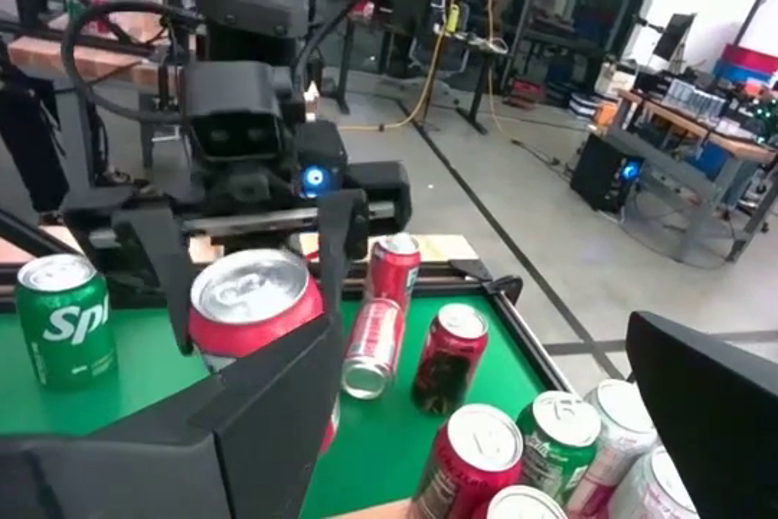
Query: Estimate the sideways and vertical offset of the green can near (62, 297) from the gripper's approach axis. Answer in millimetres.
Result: Move 344 millimetres left and 117 millimetres down.
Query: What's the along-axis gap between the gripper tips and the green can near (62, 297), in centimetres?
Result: I'd say 26 centimetres.
